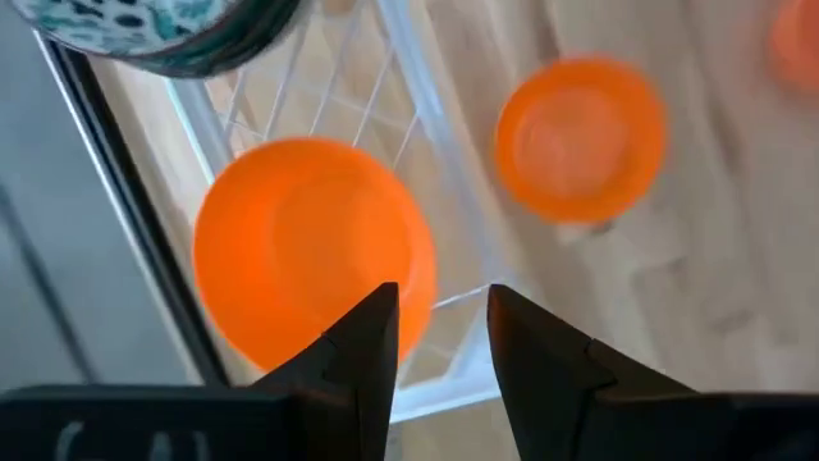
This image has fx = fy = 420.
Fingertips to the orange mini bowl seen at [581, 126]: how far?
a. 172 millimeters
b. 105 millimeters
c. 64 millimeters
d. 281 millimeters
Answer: d.
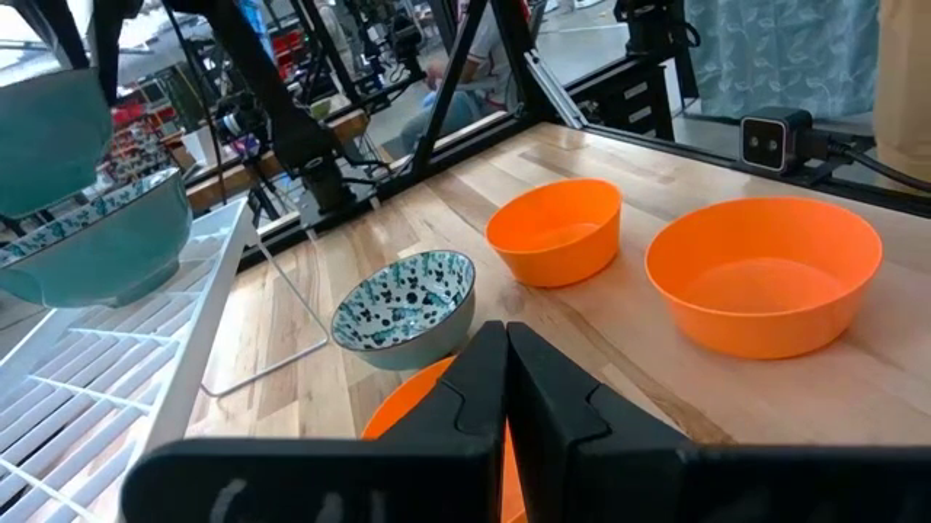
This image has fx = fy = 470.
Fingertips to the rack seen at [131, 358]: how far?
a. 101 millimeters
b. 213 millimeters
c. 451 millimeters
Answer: b.
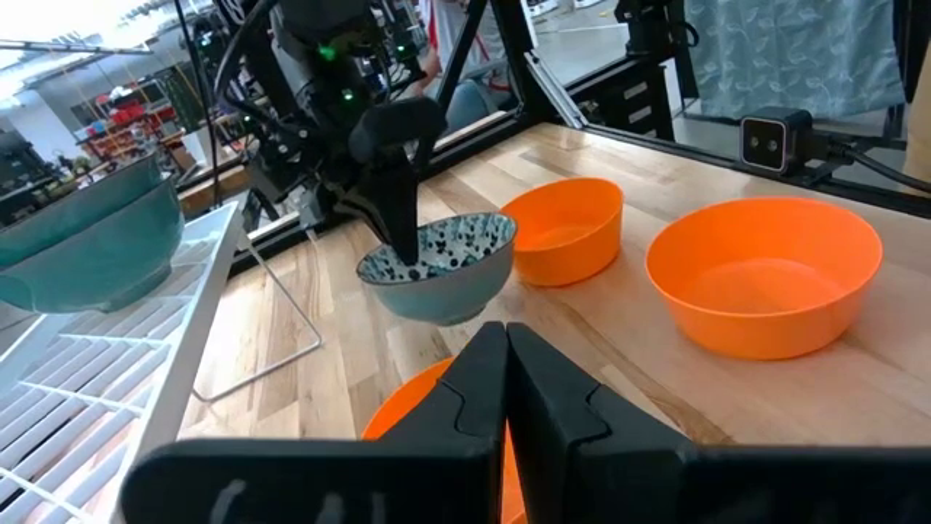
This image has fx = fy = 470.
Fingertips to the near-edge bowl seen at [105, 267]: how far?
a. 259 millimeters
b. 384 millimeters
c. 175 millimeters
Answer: a.
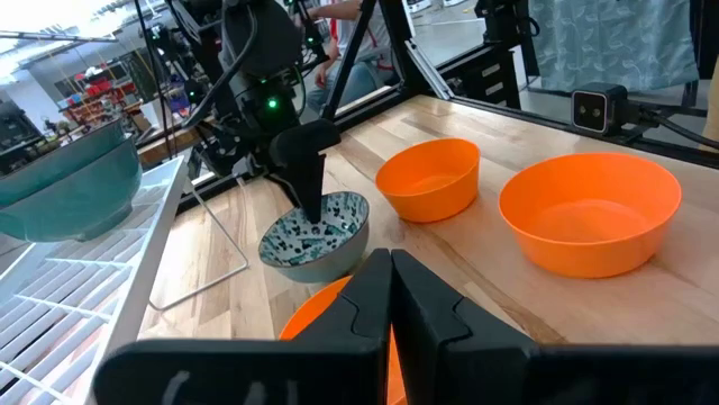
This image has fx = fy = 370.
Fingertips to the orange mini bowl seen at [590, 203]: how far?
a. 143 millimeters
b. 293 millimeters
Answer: b.
